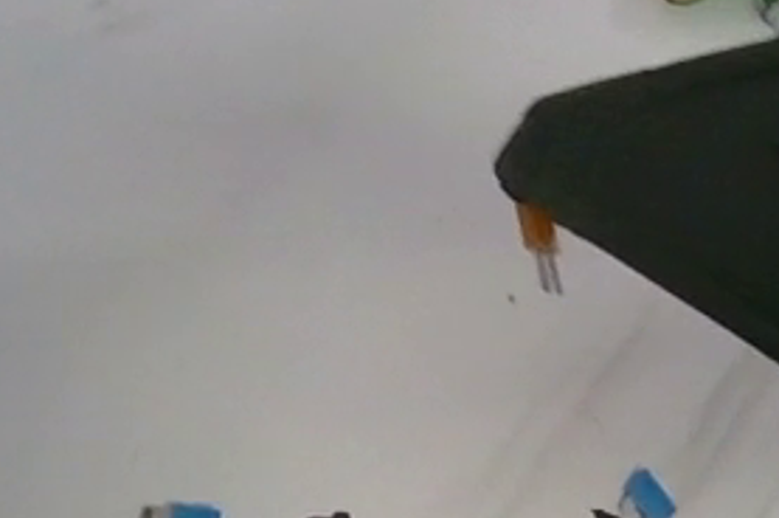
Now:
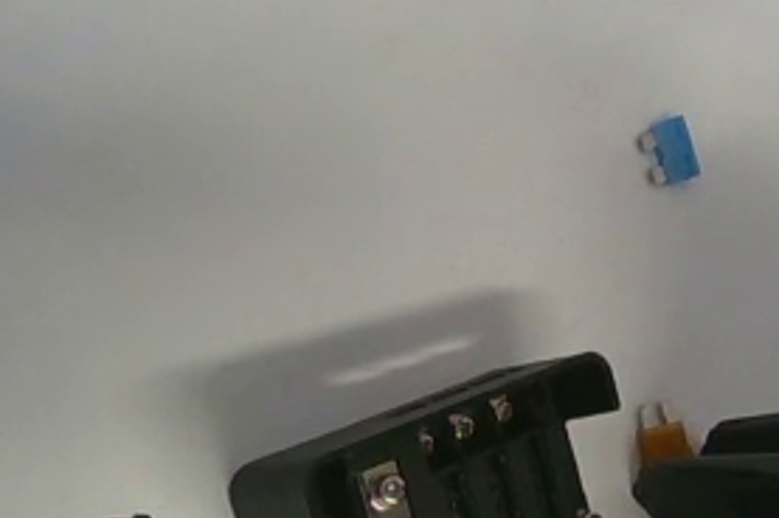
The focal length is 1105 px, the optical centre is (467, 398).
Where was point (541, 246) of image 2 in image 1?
[110, 473]
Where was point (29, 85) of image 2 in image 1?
out of view
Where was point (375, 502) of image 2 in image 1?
out of view
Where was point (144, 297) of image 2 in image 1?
out of view
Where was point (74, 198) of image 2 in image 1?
out of view
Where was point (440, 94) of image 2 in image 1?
out of view
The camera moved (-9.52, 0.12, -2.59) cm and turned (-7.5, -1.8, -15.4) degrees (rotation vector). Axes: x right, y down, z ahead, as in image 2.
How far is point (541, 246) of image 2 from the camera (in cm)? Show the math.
In image 1: (110, 473)
Lens distortion: small
With the camera's turn undone = (110, 473) rotated by (7.5, 1.8, 15.4) degrees = (158, 237)
Shift in x = 158 - 541 = -383 px
Pixels from centre = 158 - 467 = -309 px
Depth = (focal length * move right - pixels from centre * move ahead) / shift = (1105 * (-9.52) - (-309) * (-2.59)) / (-383) = (-10519.6 - 800.31) / (-383) = -11319.91 / (-383) = 29.6 cm
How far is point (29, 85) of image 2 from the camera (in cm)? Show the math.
In image 1: out of view, so can't triangulate
Estimated depth ≈ 21.3 cm
